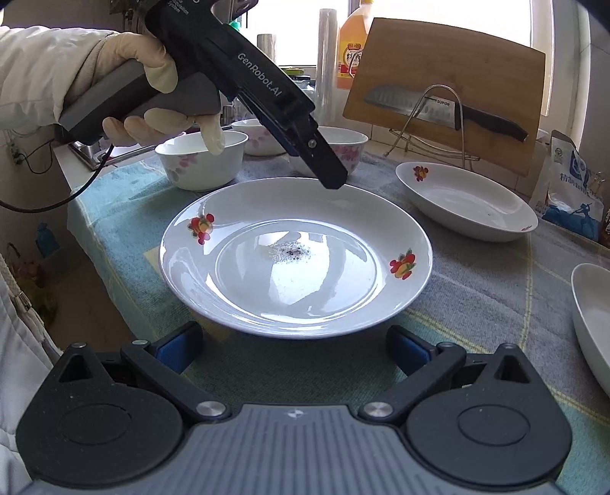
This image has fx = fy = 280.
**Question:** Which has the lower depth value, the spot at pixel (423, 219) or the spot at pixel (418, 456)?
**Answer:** When the spot at pixel (423, 219) and the spot at pixel (418, 456) are compared by distance to the camera, the closer is the spot at pixel (418, 456).

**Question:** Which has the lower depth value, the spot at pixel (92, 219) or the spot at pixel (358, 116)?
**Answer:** When the spot at pixel (92, 219) and the spot at pixel (358, 116) are compared by distance to the camera, the closer is the spot at pixel (92, 219).

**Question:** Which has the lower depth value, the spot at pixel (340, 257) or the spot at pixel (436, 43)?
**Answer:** When the spot at pixel (340, 257) and the spot at pixel (436, 43) are compared by distance to the camera, the closer is the spot at pixel (340, 257).

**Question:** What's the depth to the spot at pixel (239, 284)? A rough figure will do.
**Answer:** The camera is separated from the spot at pixel (239, 284) by 19cm.

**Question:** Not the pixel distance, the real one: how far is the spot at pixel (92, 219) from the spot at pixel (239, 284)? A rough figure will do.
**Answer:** The straight-line distance between the spot at pixel (92, 219) and the spot at pixel (239, 284) is 23cm.

